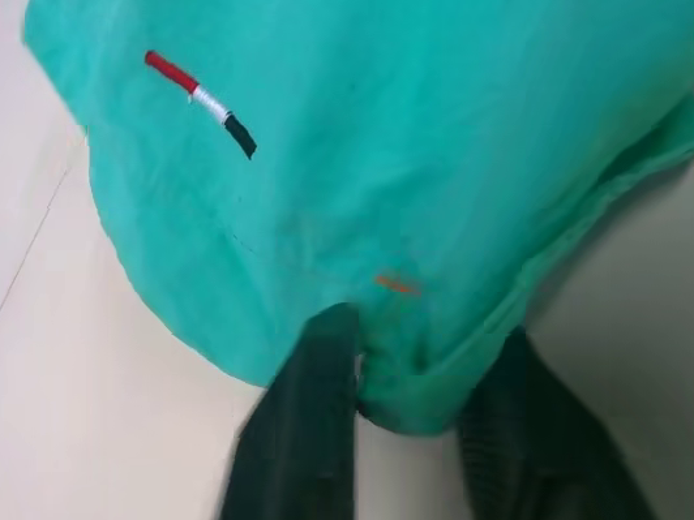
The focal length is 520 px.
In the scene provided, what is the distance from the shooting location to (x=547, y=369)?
2.54 inches

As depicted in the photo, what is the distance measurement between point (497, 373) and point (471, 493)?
1.9 cm

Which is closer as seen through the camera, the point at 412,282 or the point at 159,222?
the point at 412,282

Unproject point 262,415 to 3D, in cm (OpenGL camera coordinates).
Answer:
(-1.1, -2.1, -6.8)

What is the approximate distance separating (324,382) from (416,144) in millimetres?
42

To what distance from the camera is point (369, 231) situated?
0.306ft

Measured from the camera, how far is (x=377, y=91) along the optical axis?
9.0 cm

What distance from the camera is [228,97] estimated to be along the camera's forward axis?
0.400 ft

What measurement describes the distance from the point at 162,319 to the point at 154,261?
1.7cm

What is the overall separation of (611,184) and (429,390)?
3.9 cm

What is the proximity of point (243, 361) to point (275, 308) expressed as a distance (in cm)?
2.1

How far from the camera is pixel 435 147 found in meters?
0.084

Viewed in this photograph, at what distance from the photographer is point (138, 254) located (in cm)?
14.6

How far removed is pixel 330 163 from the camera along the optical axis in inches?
3.85

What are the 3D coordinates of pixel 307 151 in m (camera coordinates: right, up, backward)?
(-0.008, 0.021, -0.101)

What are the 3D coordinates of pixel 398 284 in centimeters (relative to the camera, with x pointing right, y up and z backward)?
(0.9, -0.4, -8.6)

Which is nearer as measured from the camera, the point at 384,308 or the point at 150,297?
the point at 384,308

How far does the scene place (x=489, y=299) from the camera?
0.074 metres

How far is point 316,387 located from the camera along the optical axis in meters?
0.067

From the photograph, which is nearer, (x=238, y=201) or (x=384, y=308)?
(x=384, y=308)

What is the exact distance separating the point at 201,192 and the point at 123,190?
0.108ft
